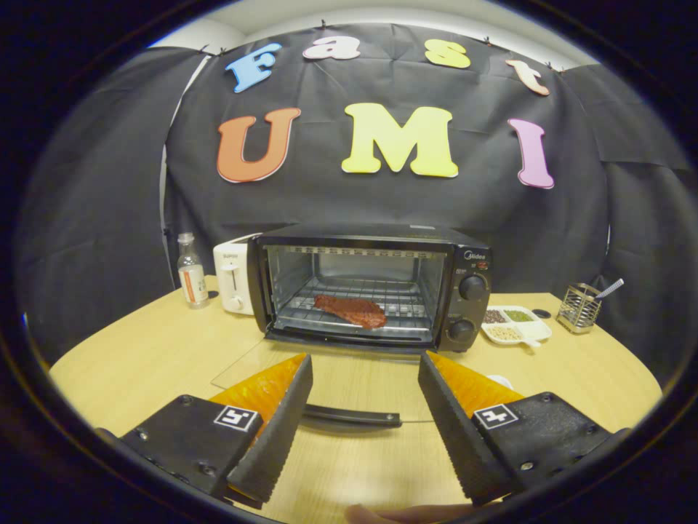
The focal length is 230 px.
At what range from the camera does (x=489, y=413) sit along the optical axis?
5.8 cm

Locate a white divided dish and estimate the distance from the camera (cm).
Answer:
(517, 325), 36.6 cm

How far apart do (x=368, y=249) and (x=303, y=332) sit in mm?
182

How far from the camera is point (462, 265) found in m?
0.271

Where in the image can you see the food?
[351, 311]

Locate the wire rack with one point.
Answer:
(403, 302)

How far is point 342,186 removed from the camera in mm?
663

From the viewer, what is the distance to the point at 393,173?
63.8 centimetres

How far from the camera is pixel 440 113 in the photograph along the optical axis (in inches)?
22.54

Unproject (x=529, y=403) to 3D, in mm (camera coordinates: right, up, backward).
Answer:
(71, -66, -54)

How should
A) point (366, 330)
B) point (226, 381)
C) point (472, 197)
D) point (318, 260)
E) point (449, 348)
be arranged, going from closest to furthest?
point (226, 381), point (449, 348), point (366, 330), point (318, 260), point (472, 197)

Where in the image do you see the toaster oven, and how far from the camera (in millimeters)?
(469,269), 271 millimeters

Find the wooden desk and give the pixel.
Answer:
(134, 364)

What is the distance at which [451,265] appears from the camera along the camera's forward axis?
278 millimetres

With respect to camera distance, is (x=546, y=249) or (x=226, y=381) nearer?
(x=226, y=381)

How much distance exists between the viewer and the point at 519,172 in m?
0.554

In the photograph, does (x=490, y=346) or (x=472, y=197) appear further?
(x=472, y=197)

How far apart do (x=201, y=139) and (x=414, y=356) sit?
1.026m

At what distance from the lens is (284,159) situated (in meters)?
0.657

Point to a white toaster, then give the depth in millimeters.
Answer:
(232,276), 424 millimeters

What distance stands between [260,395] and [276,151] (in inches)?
30.16

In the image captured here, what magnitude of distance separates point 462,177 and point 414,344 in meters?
0.576

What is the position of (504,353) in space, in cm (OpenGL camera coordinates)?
(26.4, -18.1, -30.7)
